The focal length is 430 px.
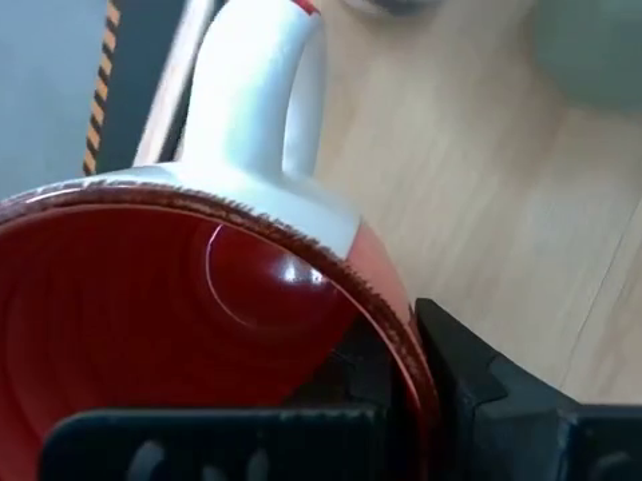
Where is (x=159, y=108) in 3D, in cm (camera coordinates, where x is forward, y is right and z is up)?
(23.4, -8.2, 6.8)

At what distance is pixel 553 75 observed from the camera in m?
0.17

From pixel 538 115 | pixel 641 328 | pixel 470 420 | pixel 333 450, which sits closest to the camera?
pixel 333 450

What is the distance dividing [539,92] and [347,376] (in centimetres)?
16.1

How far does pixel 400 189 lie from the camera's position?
18.7cm

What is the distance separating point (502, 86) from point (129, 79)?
3.725 feet

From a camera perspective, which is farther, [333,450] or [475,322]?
[475,322]

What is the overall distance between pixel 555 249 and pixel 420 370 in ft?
0.45

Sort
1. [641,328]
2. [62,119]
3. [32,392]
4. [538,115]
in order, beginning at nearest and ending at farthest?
[32,392] → [538,115] → [641,328] → [62,119]

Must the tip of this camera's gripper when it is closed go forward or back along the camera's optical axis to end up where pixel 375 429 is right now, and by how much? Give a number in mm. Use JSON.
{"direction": "back", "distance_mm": 73}

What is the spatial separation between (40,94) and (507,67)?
53.74 inches

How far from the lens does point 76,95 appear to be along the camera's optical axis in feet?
3.95

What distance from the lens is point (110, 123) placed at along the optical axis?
1141 mm

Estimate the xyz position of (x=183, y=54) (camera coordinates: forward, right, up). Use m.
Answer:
(0.226, -0.068, 0.094)

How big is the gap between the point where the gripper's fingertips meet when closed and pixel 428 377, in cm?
3.8

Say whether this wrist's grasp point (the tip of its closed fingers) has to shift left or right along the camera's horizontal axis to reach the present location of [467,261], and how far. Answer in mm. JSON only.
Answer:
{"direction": "right", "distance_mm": 42}

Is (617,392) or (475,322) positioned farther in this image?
(617,392)

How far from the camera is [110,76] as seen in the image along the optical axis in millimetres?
1142

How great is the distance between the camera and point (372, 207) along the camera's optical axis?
0.622ft

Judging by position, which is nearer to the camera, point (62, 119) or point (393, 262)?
point (393, 262)

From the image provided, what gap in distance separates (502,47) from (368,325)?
147 millimetres

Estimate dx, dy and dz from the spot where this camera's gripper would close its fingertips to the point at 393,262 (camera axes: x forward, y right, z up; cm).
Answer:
(8.2, 1.1, 1.0)

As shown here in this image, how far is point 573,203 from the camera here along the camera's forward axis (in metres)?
0.17

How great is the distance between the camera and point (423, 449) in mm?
70

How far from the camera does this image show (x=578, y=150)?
0.561ft

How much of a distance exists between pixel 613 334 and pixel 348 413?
234 millimetres

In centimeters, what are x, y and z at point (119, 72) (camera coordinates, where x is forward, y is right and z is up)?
(112.3, -49.2, 41.3)
